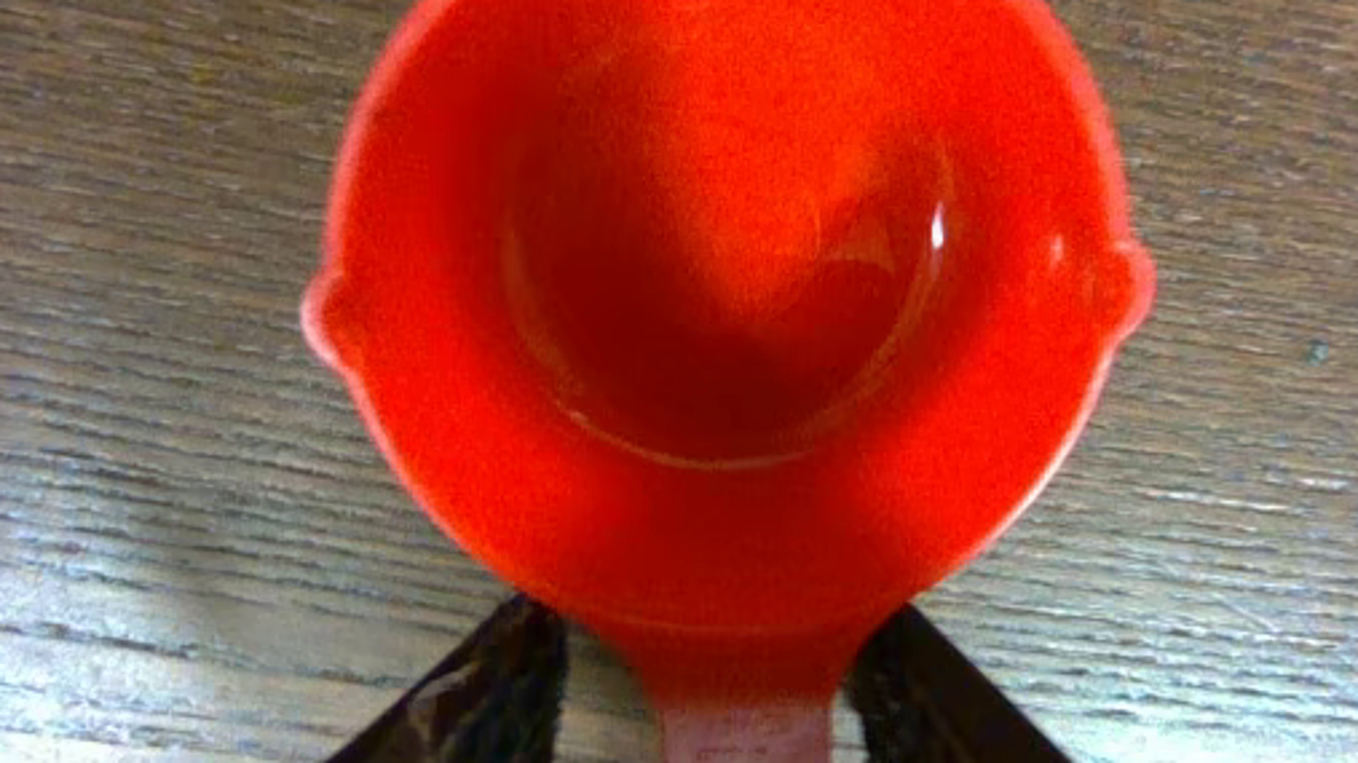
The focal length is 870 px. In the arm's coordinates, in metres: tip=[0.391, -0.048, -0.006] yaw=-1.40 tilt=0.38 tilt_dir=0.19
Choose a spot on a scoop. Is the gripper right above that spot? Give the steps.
Scoop: pixel (732, 293)
Where the gripper would land: (721, 643)
Offset right in the picture ≈ 0.002 m
Offset up in the picture ≈ 0.038 m
Picture right, in the arm's axes = (cos(yaw), sin(yaw)) = (cos(-1.40), sin(-1.40)) = (0.170, -0.985)
Picture up, in the arm's axes = (-sin(yaw), cos(yaw)) = (0.985, 0.170)
Move = offset right * picture right + offset up * picture up = 0.002 * (0.170, -0.985) + 0.038 * (0.985, 0.170) = (0.038, 0.004) m
Target = tip + move = (0.391, -0.048) + (0.038, 0.004) = (0.429, -0.044) m
Length of the move = sqrt(0.038^2 + 0.004^2) = 0.038 m
Lined up (within 0.02 m)? 0.038 >= 0.02, so no
